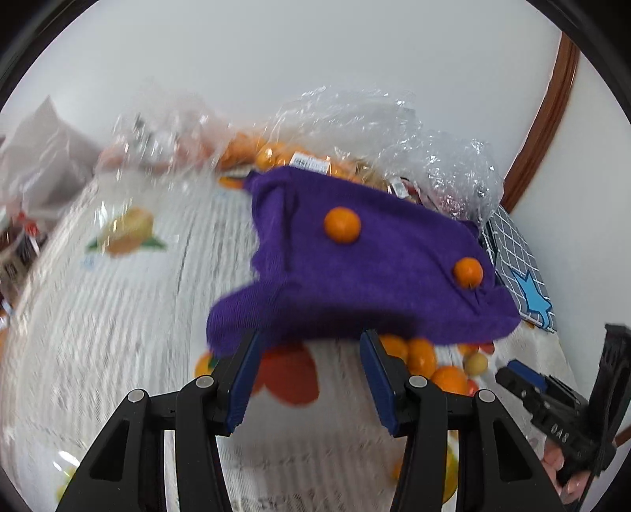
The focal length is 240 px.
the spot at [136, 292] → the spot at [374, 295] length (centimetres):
20.9
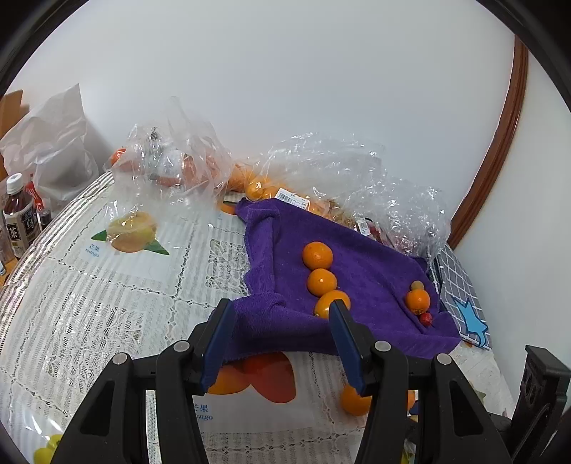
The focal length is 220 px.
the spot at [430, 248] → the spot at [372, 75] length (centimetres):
42.0
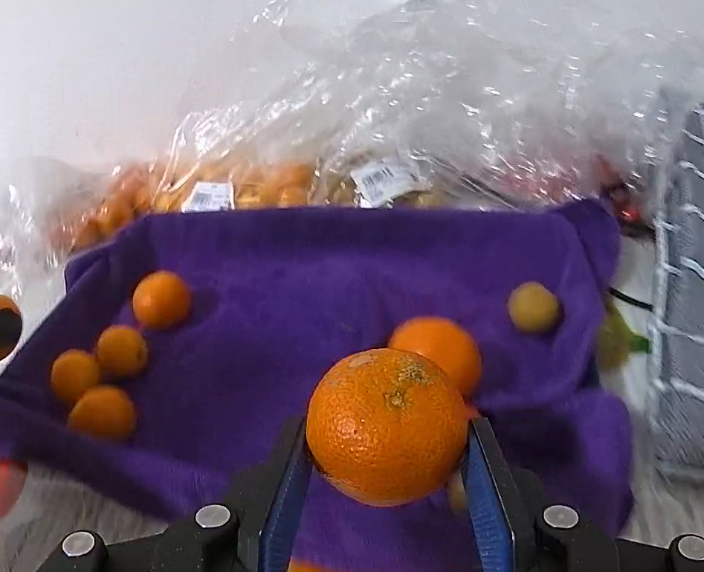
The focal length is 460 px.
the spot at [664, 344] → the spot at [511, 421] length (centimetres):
9.6
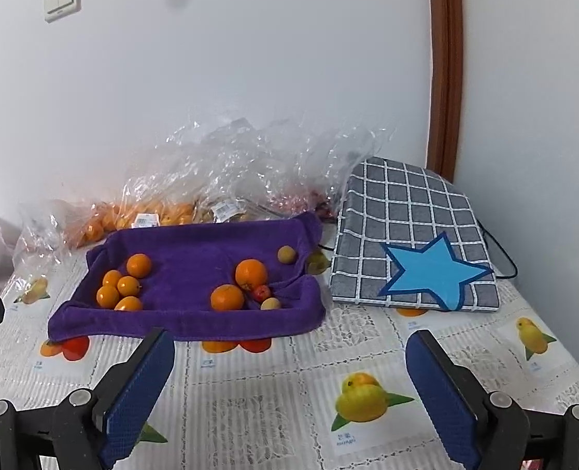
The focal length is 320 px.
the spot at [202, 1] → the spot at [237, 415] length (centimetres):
68.2
